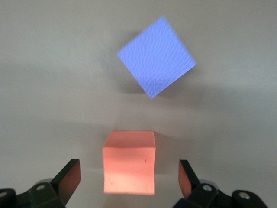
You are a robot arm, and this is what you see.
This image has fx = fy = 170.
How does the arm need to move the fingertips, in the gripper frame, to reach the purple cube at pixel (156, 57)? right by 2.8 cm / up by 11.2 cm / forward by 2.0 cm
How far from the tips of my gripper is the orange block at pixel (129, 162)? about 4.1 cm
